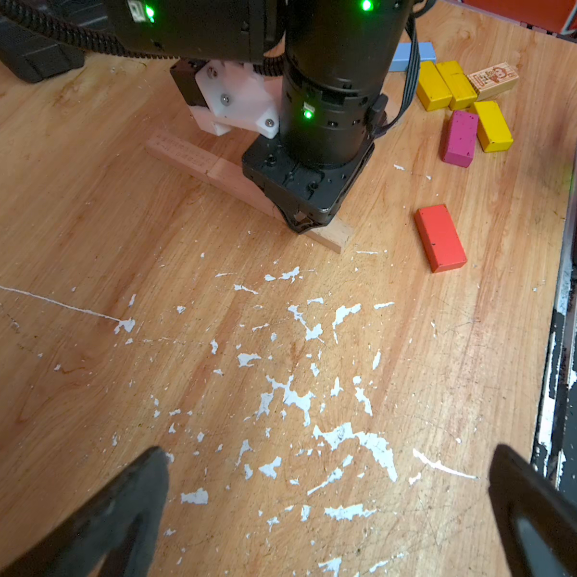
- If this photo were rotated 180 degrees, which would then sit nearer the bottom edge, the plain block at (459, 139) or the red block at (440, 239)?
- The plain block
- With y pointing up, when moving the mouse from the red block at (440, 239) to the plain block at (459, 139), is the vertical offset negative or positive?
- Positive
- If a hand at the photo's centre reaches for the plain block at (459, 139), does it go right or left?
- Right
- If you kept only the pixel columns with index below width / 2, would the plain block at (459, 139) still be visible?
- No
